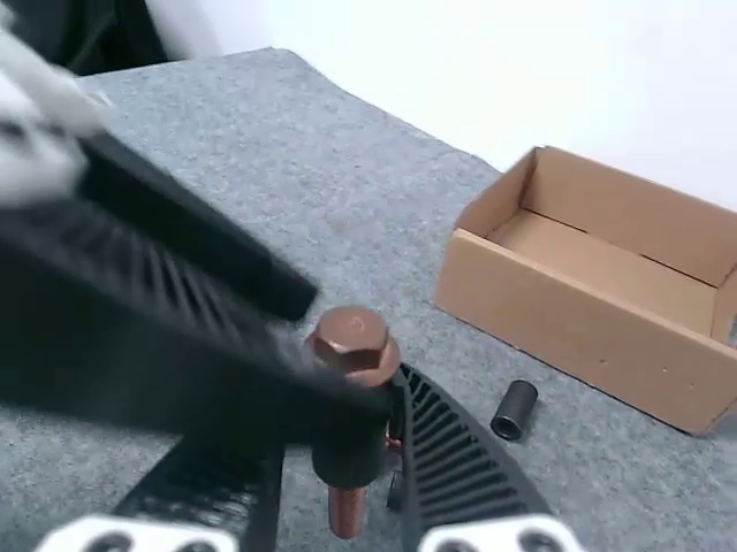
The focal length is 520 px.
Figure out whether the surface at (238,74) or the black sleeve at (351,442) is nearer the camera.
black sleeve at (351,442)
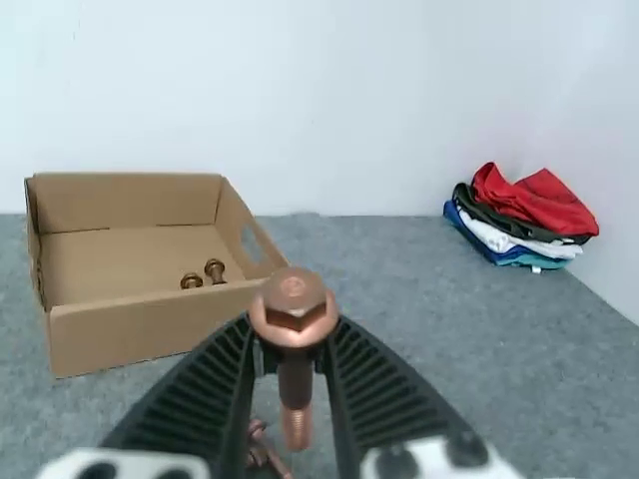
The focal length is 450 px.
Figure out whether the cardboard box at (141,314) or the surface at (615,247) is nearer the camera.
cardboard box at (141,314)
